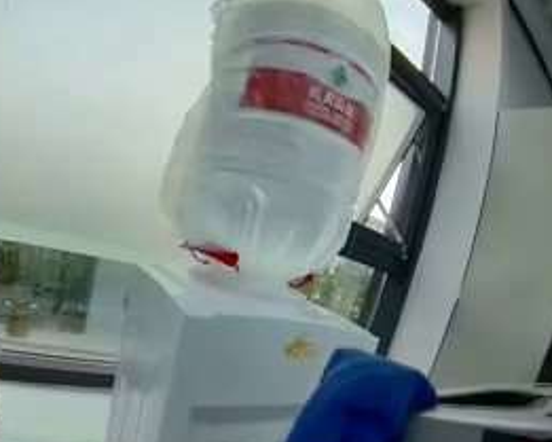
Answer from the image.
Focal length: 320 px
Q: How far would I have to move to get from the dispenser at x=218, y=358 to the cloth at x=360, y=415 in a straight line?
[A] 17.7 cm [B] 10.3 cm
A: A
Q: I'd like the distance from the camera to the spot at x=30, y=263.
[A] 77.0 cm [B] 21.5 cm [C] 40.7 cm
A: A
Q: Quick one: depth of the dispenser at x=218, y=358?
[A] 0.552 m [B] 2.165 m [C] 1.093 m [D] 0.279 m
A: D
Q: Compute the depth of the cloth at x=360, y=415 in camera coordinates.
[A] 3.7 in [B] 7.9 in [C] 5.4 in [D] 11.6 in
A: C
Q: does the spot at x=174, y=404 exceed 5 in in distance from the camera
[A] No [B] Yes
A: B
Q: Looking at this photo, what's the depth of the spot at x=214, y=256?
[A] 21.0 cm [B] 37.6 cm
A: B
